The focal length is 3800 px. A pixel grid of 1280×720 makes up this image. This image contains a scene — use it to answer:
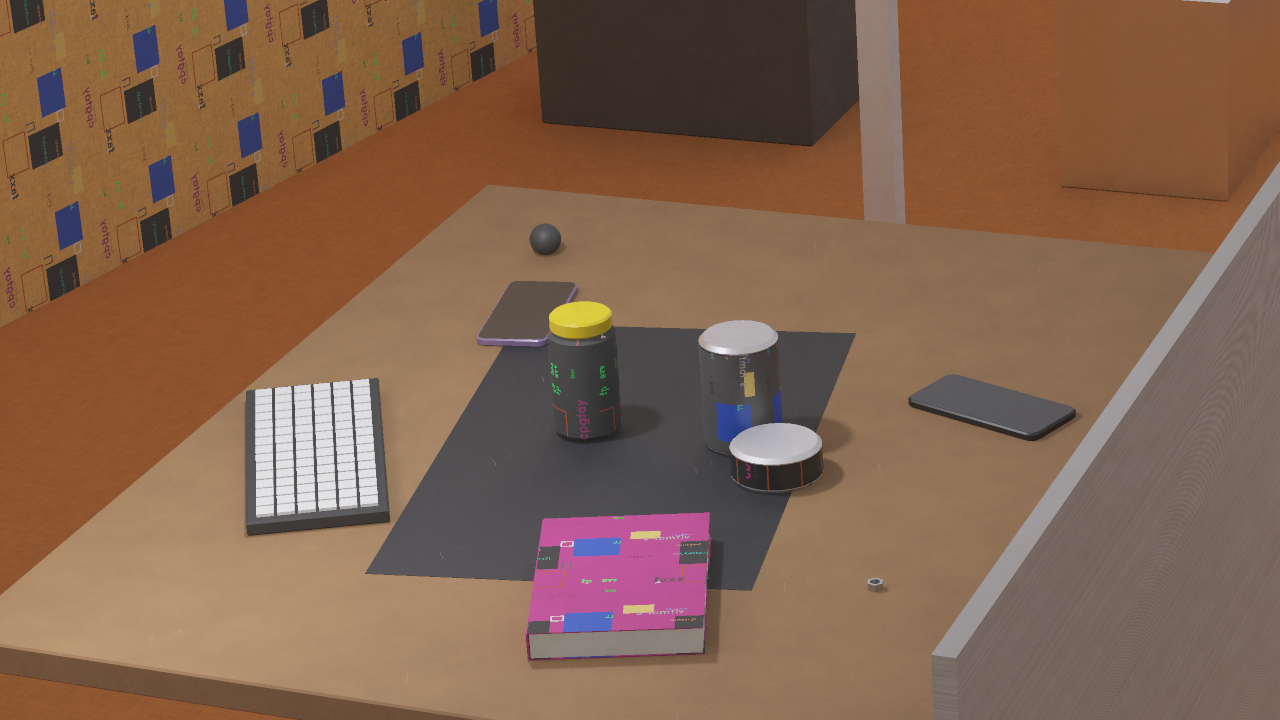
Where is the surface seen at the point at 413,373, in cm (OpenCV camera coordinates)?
(-22.4, 1.3, 376.5)

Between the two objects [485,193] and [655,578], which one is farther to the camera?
[485,193]

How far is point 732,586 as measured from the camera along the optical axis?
3299 mm

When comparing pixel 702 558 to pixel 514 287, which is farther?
pixel 514 287

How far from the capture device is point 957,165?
669.9 cm

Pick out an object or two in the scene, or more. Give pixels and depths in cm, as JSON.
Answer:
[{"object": "keyboard", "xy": [315, 457], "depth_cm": 356.5}, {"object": "can", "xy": [738, 380], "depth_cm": 350.4}]

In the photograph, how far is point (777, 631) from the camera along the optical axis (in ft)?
10.561

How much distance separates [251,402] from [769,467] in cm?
55.3

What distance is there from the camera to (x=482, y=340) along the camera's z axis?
12.511 feet

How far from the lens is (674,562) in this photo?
3292 millimetres

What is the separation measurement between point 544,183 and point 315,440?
317.2 centimetres

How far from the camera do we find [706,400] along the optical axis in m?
3.534

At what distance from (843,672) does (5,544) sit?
8.625ft

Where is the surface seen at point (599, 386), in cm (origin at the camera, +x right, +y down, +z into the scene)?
(-3.8, 2.5, 356.7)

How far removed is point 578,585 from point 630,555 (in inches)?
2.69

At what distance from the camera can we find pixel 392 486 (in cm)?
352.9

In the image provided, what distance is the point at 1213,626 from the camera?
366.4cm

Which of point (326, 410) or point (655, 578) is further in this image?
point (326, 410)
